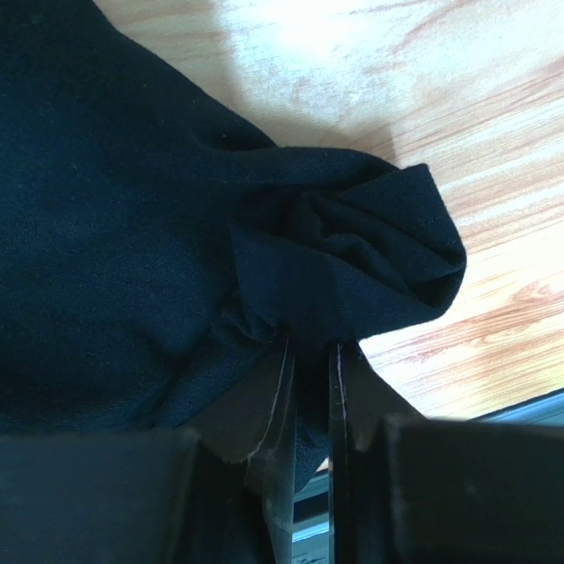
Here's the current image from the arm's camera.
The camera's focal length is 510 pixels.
Does the dark cloth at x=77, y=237 lie on the left-hand or right-hand side of the gripper? Answer in a sentence.
Answer:
For alignment with the dark cloth, the direction of travel is left.
From the camera, how far is the dark cloth? Round it. Answer in a sentence.
Answer:
Seen from the camera, the dark cloth lies at a depth of 14 centimeters.
